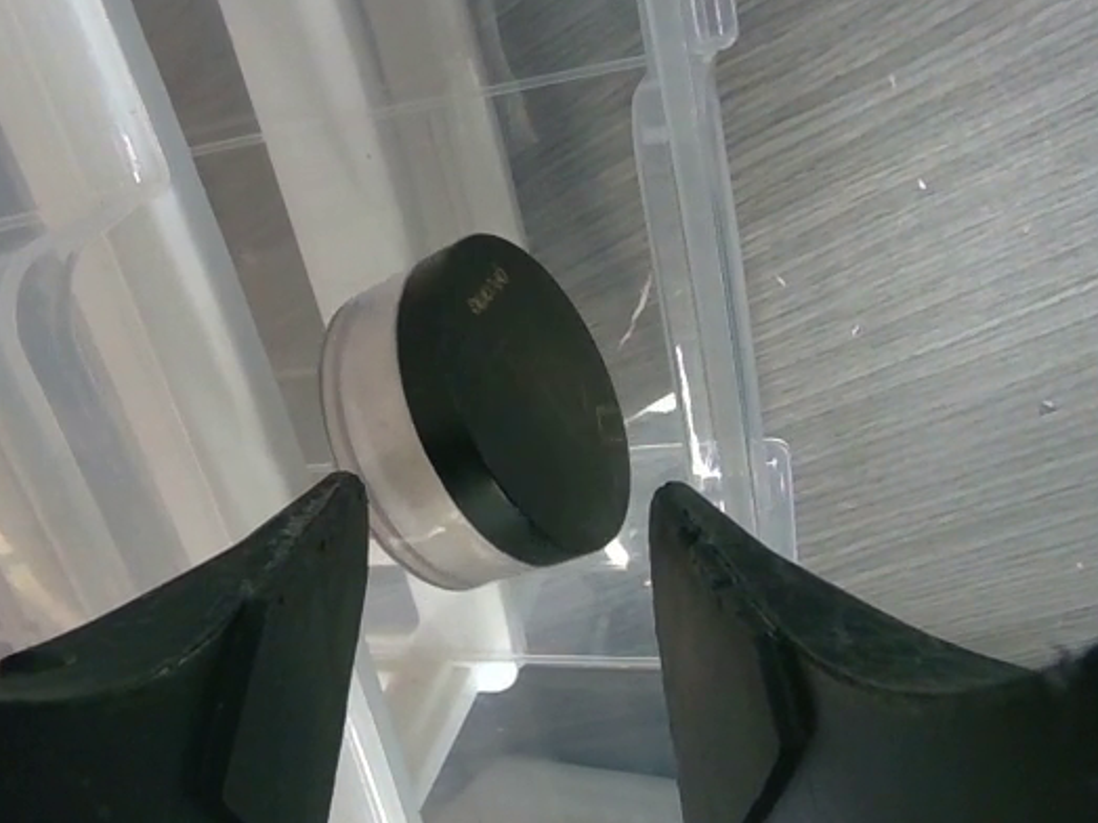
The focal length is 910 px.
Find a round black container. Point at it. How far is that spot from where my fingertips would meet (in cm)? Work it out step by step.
Where the fingertips would meet: pixel (504, 488), depth ≈ 14.9 cm
Round black container: pixel (473, 420), depth ≈ 15.0 cm
Ahead = object depth − fingertip depth = 15.0 − 14.9 = 0.1 cm
Right of the fingertips ≈ -0.5 cm
Down from the fingertips ≈ -1.1 cm
Straight-line distance = √(ahead² + right² + down²) = √(0.1² + (-0.5)² + (-1.1)²) = 1.2 cm
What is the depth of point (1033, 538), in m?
0.259
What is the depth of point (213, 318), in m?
0.155
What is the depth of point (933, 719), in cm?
4.7
